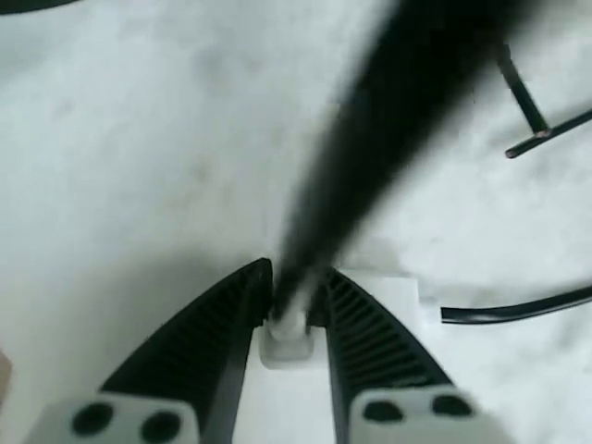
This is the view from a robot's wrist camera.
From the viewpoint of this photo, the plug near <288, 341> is 0.127 m away.
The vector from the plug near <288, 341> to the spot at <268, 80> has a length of 0.084 m.
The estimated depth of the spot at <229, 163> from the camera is 0.140 m.
